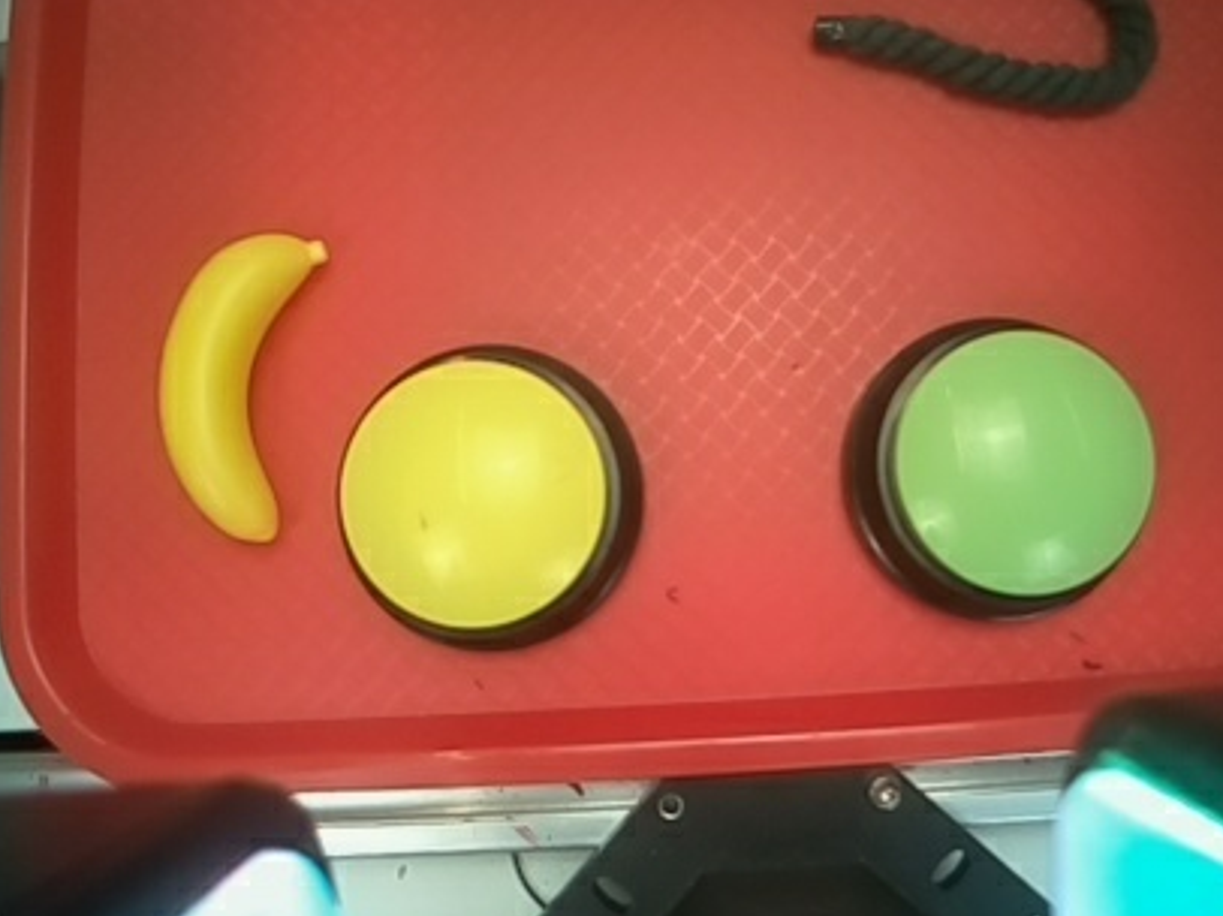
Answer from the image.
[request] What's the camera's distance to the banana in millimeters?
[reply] 279 mm
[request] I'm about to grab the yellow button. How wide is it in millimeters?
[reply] 72 mm
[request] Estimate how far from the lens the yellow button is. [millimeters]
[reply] 260 mm
